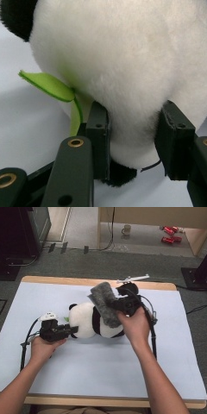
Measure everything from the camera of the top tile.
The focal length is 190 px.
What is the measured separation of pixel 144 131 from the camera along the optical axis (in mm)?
92

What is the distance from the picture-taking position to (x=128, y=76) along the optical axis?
0.084 metres

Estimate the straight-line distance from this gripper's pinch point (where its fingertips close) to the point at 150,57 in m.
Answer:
0.037

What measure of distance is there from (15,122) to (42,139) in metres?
0.023

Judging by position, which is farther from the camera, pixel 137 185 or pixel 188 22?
pixel 137 185

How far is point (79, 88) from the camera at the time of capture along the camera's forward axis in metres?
0.098

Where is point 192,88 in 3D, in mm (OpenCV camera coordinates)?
(46, -8, 94)

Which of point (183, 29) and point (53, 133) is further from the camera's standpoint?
point (53, 133)

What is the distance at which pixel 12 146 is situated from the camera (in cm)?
12.9

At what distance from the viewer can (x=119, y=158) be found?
109 millimetres

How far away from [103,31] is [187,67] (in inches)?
1.83

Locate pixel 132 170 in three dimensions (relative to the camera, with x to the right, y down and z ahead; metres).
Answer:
(0.023, 0.052, 0.144)

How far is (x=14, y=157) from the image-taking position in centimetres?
12.5

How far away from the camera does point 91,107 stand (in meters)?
0.093

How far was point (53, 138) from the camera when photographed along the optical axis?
5.56 inches

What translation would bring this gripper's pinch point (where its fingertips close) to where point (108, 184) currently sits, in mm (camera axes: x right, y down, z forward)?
(-14, 50, 20)

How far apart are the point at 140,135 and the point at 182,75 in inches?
1.42

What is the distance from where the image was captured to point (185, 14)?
0.333 ft

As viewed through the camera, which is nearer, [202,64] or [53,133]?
[202,64]

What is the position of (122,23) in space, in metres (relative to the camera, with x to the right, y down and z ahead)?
(0.009, -0.039, 0.090)

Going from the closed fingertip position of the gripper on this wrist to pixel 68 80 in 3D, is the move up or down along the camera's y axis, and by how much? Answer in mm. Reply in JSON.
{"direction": "up", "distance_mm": 19}

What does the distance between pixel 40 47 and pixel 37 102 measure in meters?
0.071

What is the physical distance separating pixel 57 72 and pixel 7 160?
0.223ft

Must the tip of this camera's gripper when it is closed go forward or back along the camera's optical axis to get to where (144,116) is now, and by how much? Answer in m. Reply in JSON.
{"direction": "back", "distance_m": 0.025}

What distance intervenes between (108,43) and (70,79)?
27 mm
